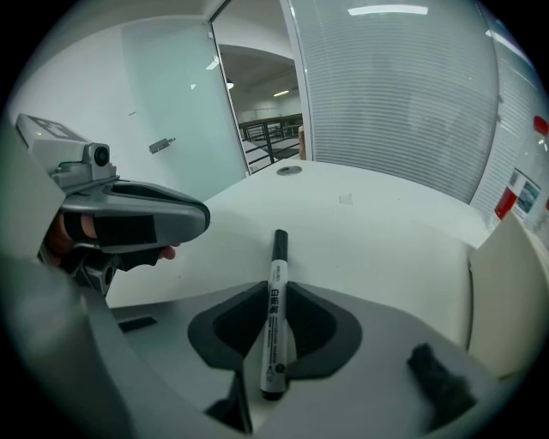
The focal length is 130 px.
### Camera-wise, the table near <359, 231> or pixel <281, 168>, which is closer?
the table near <359, 231>

### Find the depth of pixel <256, 159>. Give it in cm.
206 cm

### Tell me how far into the scene pixel <297, 99> sits, measured from the camera. Give it in cm.
336 cm

### Checking: how far is pixel <341, 276> from my camera right now? Give it in cm.
11 cm

### I want to know how far pixel <326, 125> is from the camera. Give it in cm.
71 cm

### Taking 9 cm as the threshold, is pixel <310, 223> beyond it from the camera? Write 1 for yes and 0 for no.
1

### Estimate how far from the lens pixel <283, 236> is. Give it in cm.
15 cm

